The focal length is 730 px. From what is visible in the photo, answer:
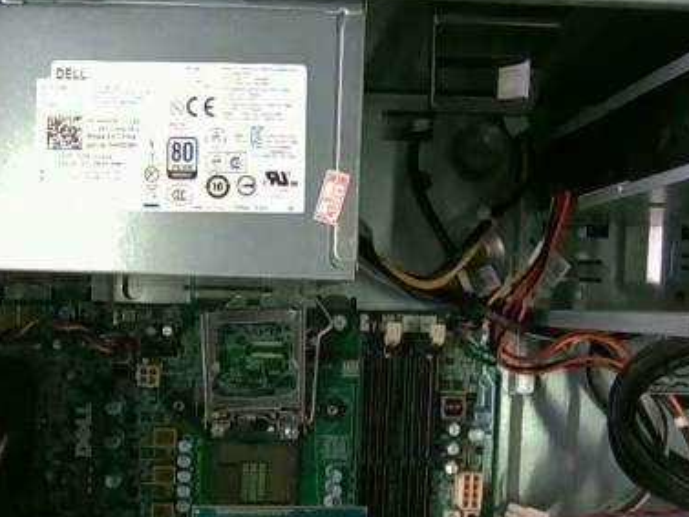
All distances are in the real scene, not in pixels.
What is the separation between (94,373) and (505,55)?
0.231m

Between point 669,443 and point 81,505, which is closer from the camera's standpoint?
point 81,505

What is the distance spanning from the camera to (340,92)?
0.218 metres

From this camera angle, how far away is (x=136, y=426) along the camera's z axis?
33.9 cm

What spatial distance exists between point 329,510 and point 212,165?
10.5 centimetres

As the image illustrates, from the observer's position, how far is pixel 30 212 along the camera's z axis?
8.00 inches

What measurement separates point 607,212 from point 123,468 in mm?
256

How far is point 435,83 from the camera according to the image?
226mm

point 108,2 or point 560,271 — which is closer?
point 108,2

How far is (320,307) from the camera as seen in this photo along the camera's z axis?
35.7 cm

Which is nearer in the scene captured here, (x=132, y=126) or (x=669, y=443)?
(x=132, y=126)

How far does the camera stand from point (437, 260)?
0.376 metres

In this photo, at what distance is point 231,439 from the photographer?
34.4 cm

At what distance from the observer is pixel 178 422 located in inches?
13.42

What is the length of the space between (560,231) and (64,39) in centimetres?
21.6

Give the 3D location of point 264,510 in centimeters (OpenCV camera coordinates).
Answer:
(-1.8, 5.7, 15.8)

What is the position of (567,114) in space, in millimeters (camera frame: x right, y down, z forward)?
(104, -67, 367)
